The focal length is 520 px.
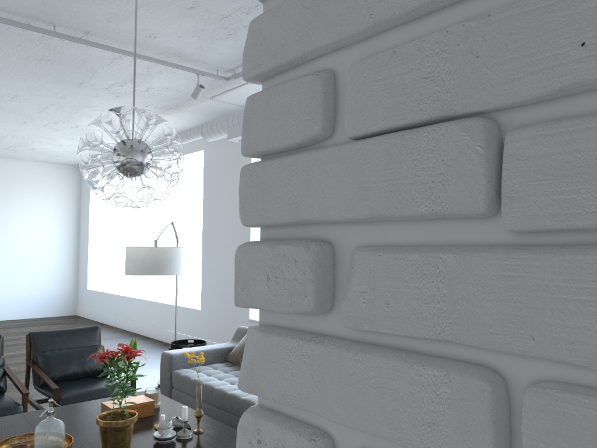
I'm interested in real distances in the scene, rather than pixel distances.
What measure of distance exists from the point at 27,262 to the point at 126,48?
7.55 m

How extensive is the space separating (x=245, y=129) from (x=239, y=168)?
6.27 meters

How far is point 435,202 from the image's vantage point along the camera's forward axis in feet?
1.10

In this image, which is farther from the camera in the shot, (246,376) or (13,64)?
(13,64)

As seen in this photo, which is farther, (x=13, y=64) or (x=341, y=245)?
(x=13, y=64)

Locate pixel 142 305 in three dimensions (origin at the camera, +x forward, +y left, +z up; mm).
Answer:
(8728, 2633, -1373)

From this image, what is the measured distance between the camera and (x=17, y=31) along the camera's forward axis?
425 centimetres

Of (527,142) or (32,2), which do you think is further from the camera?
(32,2)

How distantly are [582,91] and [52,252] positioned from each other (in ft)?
38.9

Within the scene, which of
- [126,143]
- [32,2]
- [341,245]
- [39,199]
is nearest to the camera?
[341,245]

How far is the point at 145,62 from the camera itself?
4.93 metres

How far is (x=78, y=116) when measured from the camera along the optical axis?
7.01 metres

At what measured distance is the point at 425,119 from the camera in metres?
0.35

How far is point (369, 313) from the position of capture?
38 centimetres

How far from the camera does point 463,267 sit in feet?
1.06

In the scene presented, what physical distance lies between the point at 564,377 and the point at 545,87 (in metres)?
0.16

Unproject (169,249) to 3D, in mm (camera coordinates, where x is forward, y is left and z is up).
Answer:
(3700, 924, -186)

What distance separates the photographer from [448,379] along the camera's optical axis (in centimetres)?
33

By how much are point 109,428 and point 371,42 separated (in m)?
2.71

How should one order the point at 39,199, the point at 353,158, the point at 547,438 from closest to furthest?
1. the point at 547,438
2. the point at 353,158
3. the point at 39,199

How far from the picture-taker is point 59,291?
35.9 ft

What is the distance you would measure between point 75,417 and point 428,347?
3392 mm

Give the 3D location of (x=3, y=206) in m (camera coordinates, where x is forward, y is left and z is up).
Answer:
(10.29, 5.88, 0.34)
